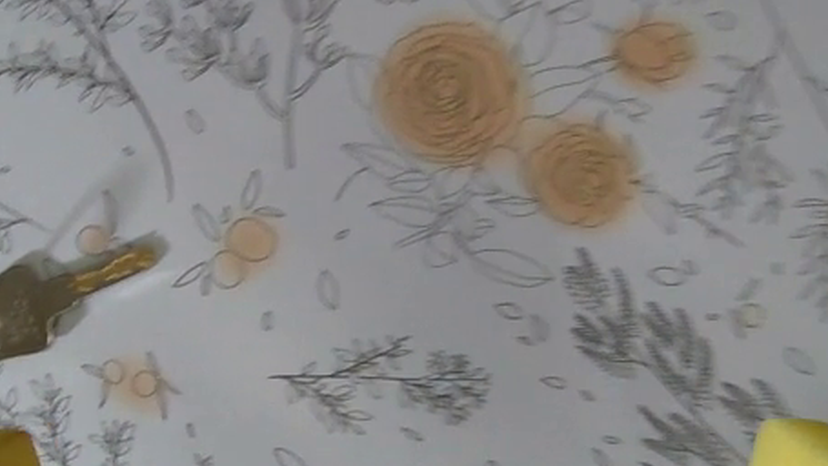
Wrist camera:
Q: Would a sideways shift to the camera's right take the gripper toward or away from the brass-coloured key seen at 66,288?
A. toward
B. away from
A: B
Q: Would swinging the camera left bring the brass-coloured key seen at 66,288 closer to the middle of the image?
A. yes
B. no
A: A
